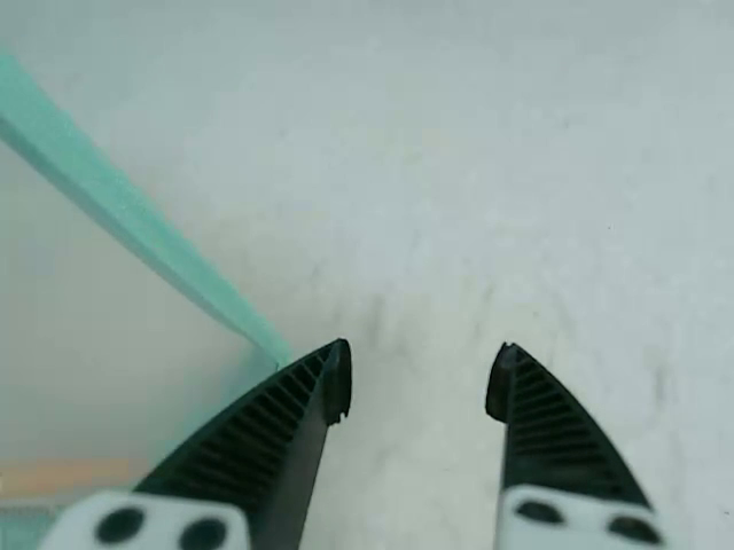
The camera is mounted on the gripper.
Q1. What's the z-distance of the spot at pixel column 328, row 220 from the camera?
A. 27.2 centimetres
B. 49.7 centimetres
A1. A

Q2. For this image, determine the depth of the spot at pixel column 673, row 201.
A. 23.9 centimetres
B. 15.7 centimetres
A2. A

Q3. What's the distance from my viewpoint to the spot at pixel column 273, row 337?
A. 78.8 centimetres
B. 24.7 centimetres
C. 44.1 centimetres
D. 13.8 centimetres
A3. B

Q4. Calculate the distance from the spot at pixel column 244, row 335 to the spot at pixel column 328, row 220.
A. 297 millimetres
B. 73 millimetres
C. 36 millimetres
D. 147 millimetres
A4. B

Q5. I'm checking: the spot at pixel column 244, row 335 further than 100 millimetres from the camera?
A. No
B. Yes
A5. B

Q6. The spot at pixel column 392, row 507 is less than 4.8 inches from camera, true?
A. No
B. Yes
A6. A

